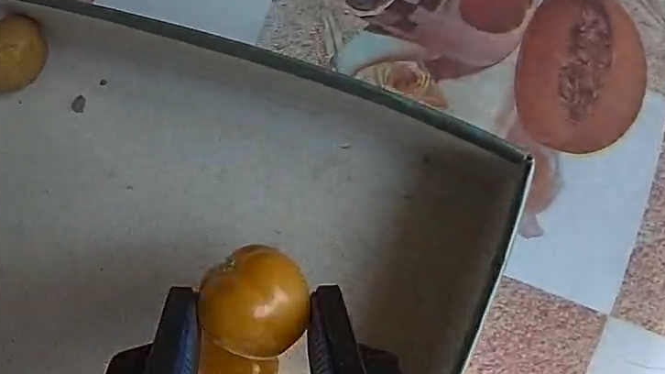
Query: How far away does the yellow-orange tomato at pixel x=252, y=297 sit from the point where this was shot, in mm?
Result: 111 mm
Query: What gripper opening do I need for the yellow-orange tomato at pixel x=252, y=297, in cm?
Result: 2.3 cm
